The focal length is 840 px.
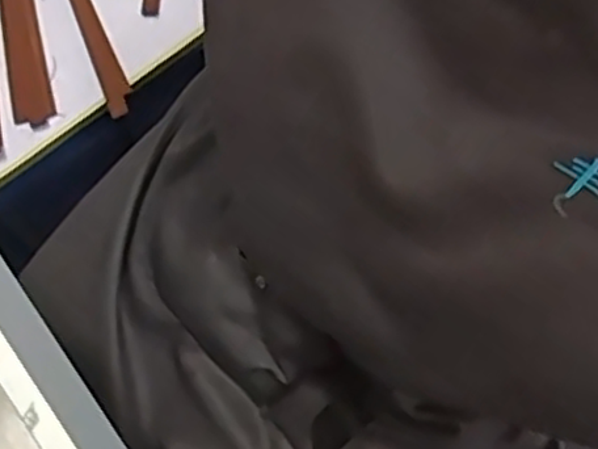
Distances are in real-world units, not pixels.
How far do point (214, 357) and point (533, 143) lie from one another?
16.02 inches

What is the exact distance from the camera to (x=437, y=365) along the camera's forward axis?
1.197 feet

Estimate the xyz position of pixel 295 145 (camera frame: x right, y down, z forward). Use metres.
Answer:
(-0.002, -0.031, 0.329)

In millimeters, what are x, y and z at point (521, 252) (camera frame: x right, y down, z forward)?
(72, 9, 279)

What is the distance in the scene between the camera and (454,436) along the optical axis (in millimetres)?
499

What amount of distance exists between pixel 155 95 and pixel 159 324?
0.29 metres

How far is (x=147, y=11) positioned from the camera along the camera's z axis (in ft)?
2.54

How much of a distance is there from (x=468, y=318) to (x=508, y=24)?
128mm

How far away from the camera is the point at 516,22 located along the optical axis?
9.06 inches

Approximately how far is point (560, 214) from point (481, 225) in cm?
3.5

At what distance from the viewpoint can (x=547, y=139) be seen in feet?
0.81

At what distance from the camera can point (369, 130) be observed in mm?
295

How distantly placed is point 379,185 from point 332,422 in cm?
23.8

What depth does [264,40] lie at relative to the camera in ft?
1.00

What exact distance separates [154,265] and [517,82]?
389 millimetres

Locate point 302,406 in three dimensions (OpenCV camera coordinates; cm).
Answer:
(0.2, 12.4, 58.0)

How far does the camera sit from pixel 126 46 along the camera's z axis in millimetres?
757

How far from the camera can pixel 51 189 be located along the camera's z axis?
0.79m
